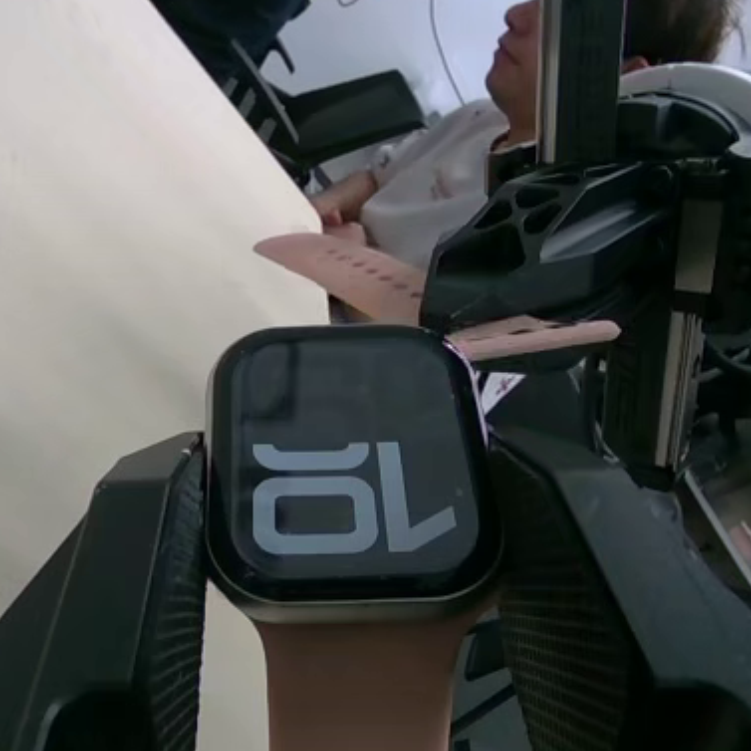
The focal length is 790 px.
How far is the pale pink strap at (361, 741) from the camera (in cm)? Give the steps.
True span ≈ 2.2 cm
Endpoints: (269, 747), (448, 736)
Span in pixels = √((448 − 269)² + (747 − 736)²) = 179 px
Depth = focal length × true span / span in pixels = 790 × 2.2 / 179 = 9.7 cm
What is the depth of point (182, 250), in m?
0.38
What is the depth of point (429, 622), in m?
0.09
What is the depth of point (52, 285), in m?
0.26
